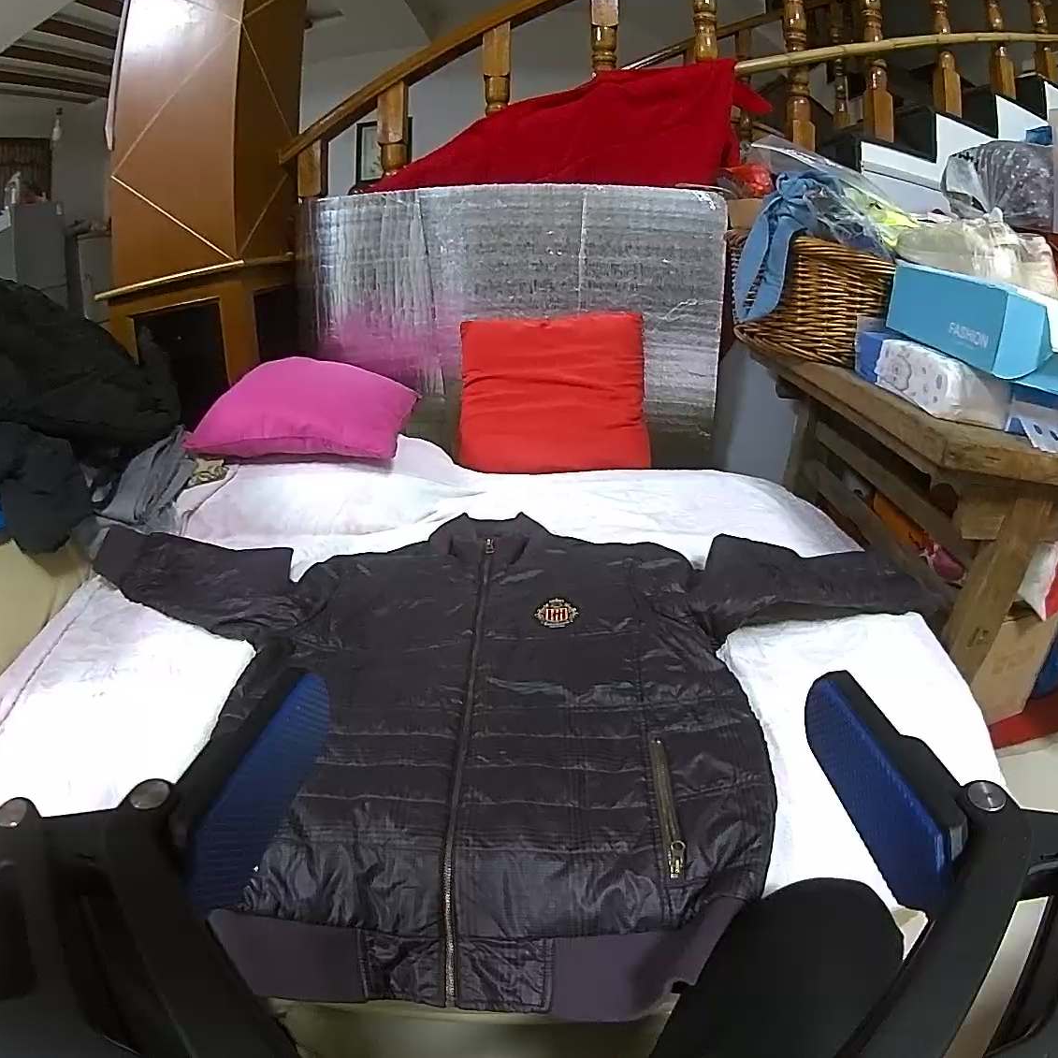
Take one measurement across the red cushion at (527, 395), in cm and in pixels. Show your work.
Physical size ≈ 39.3 cm
Edges: (460, 398), (644, 390)
Size in pixels = √((644 - 460)² + (398 - 390)²) = 184 px
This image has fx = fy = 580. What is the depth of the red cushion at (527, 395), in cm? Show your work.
Depth = focal length × physical size / size in pixels = 580 × 39.3 / 184 = 123.9 cm
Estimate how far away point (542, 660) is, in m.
0.577
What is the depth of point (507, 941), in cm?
33.0
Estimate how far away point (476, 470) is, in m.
1.125
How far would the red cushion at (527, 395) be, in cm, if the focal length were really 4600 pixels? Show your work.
Depth = focal length × physical size / size in pixels = 4600 × 39.3 / 184 = 982.5 cm
